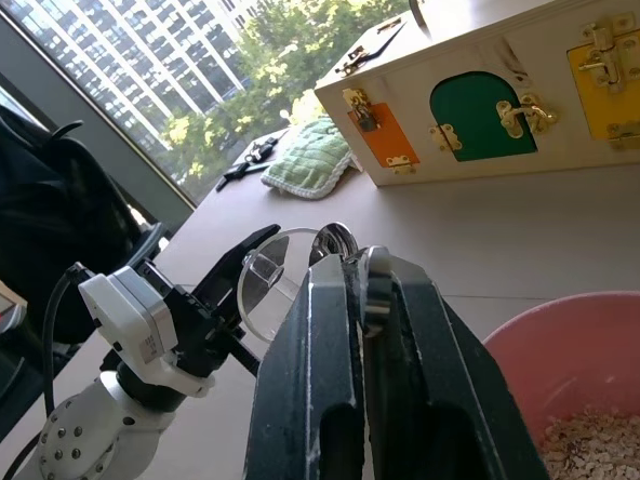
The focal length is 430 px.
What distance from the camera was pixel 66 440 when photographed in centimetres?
25.5

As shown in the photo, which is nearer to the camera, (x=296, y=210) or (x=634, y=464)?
(x=634, y=464)

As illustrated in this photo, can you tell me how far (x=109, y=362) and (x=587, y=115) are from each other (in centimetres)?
35.6

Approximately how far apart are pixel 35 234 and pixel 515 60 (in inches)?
33.78

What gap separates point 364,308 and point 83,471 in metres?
0.265

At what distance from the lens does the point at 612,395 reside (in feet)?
0.645

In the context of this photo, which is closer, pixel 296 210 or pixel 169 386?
pixel 169 386

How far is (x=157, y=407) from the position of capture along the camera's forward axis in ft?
0.876

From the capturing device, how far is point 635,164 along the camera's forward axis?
0.974 ft

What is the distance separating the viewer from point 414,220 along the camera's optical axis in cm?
39.6

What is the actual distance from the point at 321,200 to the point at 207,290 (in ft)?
0.978

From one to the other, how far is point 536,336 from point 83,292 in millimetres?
232

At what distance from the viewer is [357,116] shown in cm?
39.6

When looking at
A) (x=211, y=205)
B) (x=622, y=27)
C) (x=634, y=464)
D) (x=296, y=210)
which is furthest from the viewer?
(x=211, y=205)

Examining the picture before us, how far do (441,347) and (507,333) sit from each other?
0.161 m

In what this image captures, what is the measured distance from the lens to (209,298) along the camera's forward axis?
0.260m

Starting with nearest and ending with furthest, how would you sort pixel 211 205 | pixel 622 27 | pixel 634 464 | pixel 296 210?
pixel 634 464 < pixel 622 27 < pixel 296 210 < pixel 211 205

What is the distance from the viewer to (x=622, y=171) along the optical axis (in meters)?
0.300

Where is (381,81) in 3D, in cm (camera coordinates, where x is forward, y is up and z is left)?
(36.1, 13.3, -5.1)

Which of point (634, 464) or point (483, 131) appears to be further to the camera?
point (483, 131)

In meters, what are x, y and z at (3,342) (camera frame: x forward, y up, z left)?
(0.893, -0.217, 0.669)

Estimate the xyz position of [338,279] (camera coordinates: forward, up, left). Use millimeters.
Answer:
(80, -7, -3)

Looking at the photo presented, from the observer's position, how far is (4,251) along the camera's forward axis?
2.647 feet
